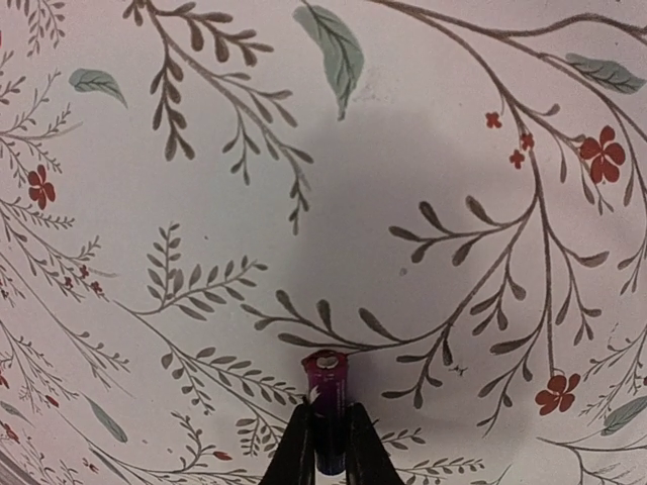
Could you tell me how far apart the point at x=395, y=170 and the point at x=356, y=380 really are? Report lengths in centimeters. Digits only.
5.7
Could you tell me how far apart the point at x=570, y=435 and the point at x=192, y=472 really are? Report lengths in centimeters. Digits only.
14.9
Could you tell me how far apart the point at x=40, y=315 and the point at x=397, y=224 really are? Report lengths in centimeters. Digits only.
12.9
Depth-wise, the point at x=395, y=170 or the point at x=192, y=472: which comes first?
point at x=395, y=170
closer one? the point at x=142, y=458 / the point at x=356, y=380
point at x=356, y=380
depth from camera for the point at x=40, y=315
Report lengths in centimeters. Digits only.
9.7
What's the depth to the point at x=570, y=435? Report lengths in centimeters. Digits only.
9.3
